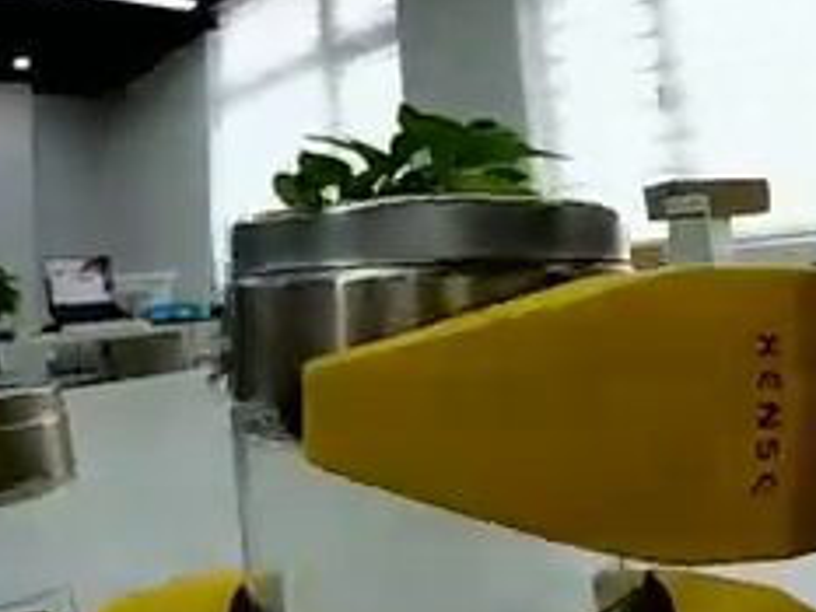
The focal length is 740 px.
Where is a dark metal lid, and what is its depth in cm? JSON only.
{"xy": [439, 229], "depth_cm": 7.6}
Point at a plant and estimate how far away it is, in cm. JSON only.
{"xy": [439, 155], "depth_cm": 98.0}
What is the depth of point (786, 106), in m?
2.170
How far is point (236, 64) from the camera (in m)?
4.169
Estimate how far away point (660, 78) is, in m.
2.456
